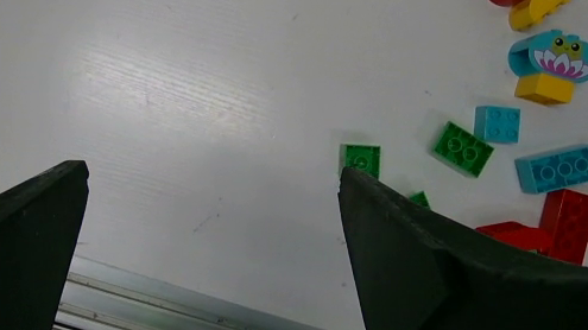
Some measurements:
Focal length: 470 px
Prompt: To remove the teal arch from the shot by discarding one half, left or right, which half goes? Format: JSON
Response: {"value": "right"}

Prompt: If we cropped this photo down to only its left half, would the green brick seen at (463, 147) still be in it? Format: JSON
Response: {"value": "no"}

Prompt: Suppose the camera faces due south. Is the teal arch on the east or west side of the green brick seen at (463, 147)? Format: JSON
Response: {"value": "west"}

